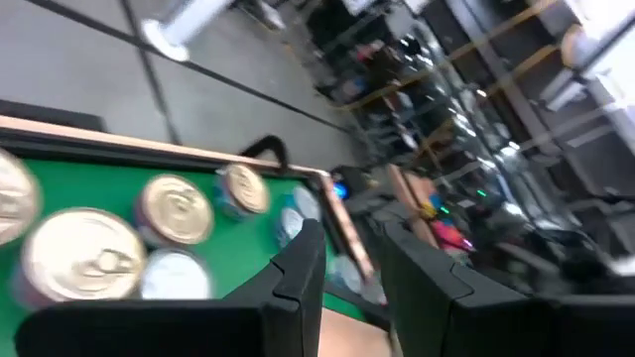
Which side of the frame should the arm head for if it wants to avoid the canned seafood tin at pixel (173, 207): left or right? right
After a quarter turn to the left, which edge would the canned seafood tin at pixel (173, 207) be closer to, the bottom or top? bottom
